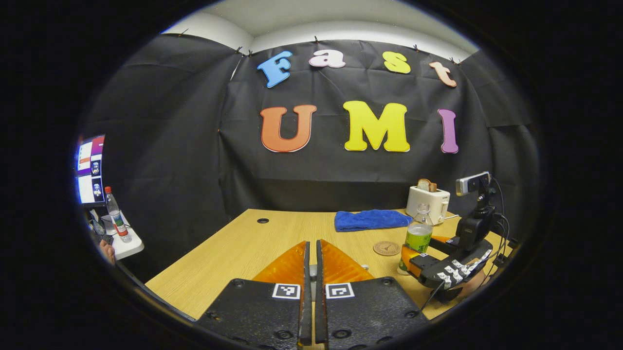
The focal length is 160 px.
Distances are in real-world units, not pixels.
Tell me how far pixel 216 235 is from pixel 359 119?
2.711 feet

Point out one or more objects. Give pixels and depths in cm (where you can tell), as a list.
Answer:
- white toaster [428,203]
- screen [90,167]
- bottle [418,237]: 20.8 cm
- round coaster [387,249]: 37.3 cm
- blue towel [372,219]: 55.2 cm

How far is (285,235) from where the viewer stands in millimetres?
506

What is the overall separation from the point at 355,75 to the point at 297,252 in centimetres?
94.8

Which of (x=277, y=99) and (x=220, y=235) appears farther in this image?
(x=277, y=99)

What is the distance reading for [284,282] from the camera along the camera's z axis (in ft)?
0.237

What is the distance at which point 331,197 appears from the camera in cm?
71.7

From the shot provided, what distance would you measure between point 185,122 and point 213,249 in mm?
684

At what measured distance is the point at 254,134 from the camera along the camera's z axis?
0.765 m

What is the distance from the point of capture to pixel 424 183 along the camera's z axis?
54.1 cm

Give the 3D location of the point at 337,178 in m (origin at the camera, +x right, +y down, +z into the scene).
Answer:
(0.121, 0.002, 0.703)

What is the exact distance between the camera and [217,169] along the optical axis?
75.8cm

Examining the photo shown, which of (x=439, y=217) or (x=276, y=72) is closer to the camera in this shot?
(x=439, y=217)

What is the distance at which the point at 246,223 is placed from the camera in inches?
22.91

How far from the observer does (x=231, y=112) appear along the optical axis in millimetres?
753

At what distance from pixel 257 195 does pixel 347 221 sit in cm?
49.0

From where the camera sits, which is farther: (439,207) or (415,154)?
(415,154)

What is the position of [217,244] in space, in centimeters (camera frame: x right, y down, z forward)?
(-29.3, 23.9, 38.6)
